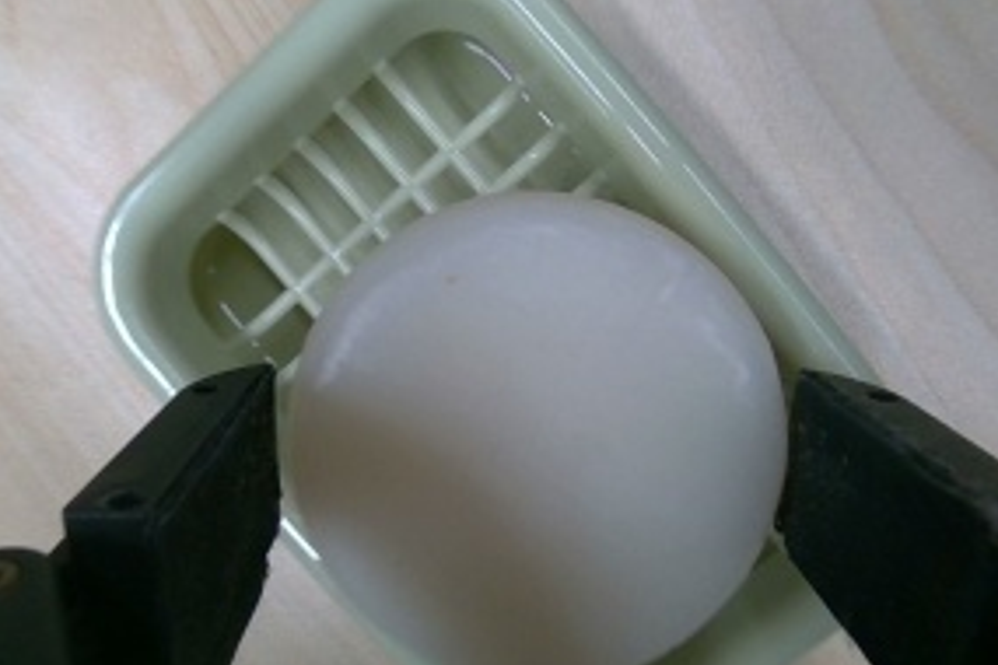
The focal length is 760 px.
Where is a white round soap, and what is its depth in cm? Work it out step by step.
Pixel: (534, 439)
Edge pixels: (288, 439), (782, 439)
Size in pixels = 782 - 288 = 494 px
Actual size ≈ 5.0 cm
Depth = focal length · actual size / size in pixels = 760 · 5.0 / 494 = 7.7 cm
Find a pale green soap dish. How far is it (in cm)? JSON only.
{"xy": [435, 92], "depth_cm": 12.4}
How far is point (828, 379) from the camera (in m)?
0.093
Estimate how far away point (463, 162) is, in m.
0.124
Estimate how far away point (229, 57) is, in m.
0.141
